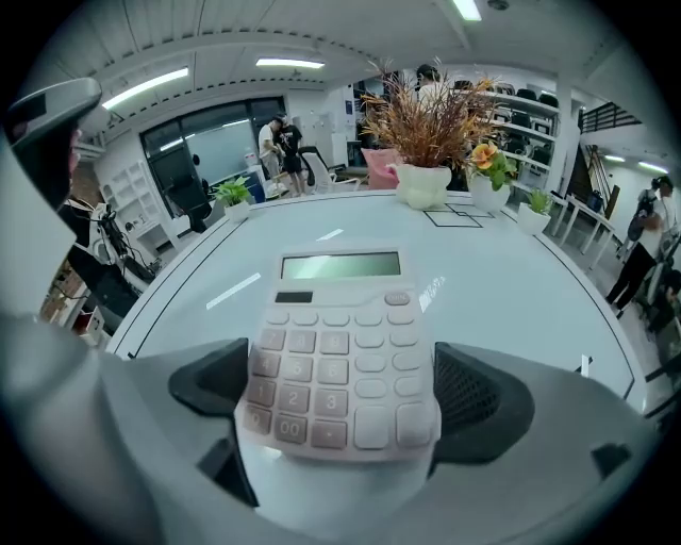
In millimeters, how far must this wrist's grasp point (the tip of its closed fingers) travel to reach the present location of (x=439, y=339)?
86

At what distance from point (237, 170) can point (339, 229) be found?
179.57 inches

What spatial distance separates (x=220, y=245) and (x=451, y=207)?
0.485m

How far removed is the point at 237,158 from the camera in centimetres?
311.3

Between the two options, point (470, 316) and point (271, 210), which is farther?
point (271, 210)

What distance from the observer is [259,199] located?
1.685 metres

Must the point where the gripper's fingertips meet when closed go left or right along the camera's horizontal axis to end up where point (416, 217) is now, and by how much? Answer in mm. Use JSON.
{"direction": "right", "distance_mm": 145}

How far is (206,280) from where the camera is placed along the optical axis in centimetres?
19.1

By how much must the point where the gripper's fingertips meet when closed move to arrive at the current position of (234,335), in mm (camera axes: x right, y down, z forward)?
(-89, 10, 19)

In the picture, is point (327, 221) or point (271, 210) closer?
point (327, 221)

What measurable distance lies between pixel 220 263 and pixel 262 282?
0.359ft

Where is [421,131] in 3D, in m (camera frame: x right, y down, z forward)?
(0.132, -0.219, 0.197)

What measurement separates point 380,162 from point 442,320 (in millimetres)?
2155

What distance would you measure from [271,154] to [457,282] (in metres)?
3.005

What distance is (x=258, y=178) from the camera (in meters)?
1.655

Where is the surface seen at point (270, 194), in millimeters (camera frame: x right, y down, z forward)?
(-898, -949, 1902)

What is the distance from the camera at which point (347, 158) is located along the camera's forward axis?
424.8 cm

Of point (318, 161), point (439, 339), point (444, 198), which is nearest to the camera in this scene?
point (439, 339)

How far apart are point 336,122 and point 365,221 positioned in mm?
5300

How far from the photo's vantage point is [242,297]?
0.161m

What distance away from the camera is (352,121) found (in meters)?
3.954

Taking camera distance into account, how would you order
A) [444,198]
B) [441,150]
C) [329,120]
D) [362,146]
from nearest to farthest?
1. [441,150]
2. [444,198]
3. [329,120]
4. [362,146]

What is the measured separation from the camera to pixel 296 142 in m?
2.541

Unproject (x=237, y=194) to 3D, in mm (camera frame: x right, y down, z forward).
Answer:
(-235, -168, 317)

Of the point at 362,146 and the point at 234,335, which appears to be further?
the point at 362,146

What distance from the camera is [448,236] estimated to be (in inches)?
8.45
